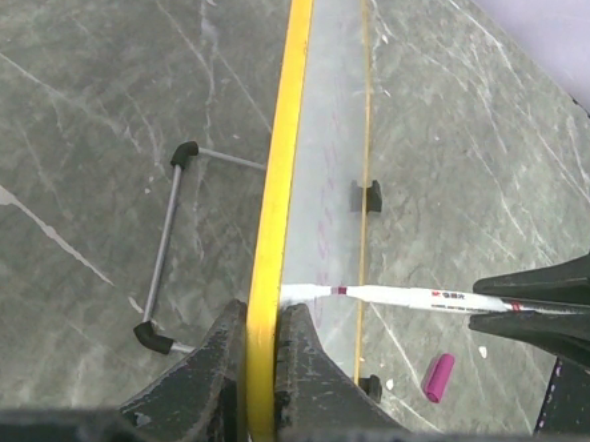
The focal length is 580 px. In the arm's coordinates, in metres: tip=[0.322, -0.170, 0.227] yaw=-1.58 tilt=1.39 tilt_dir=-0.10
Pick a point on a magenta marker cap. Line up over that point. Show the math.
Magenta marker cap: at (438, 376)
Spot straight below the gripper: (270, 314)
Error right in the image ≈ 0.240 m
Error up in the image ≈ 0.066 m, after correcting for the viewing angle (in raw pixels, the point is below the landing spot)
Image right, in the arm's axes = (cos(yaw), sin(yaw)) = (cos(-1.58), sin(-1.58)) = (-0.009, -1.000)
Image up, in the arm's axes = (-sin(yaw), cos(yaw)) = (1.000, -0.009)
Move = error right × image right + error up × image up = 0.240 × (-0.009, -1.000) + 0.066 × (1.000, -0.009) = (0.064, -0.241) m
Target = tip + move = (0.322, -0.170) + (0.064, -0.241) = (0.386, -0.411) m
Distance to move = √(0.064² + (-0.241)²) = 0.249 m
Lined up before moving (within 0.02 m)? 0.249 ≥ 0.02, so no
